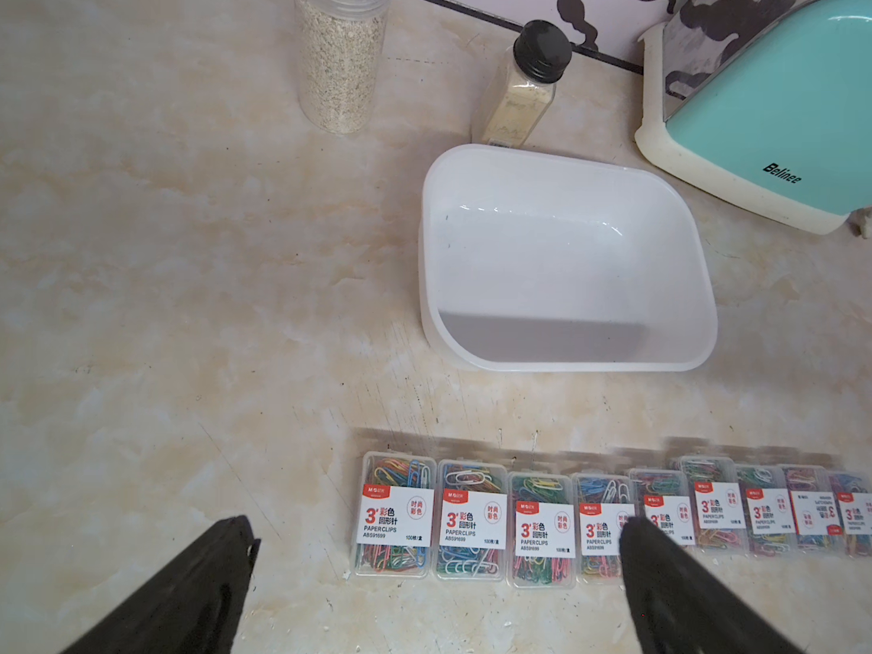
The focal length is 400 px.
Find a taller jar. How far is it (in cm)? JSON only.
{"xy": [342, 5], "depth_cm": 24.5}
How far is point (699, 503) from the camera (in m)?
0.308
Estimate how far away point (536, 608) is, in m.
0.286
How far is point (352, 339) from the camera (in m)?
0.302
